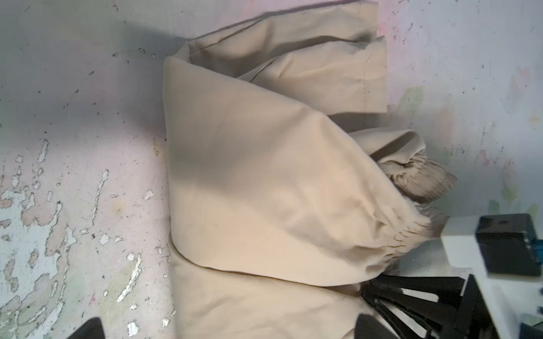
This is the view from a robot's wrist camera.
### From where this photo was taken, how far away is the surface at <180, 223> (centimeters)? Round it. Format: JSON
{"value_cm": 18}

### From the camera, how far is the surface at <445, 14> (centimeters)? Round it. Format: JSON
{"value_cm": 36}

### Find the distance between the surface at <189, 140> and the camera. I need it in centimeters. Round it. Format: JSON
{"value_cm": 17}

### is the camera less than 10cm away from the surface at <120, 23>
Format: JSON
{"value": false}

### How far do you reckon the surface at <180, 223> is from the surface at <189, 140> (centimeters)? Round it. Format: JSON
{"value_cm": 6}

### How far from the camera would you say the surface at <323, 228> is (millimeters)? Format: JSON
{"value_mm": 211}

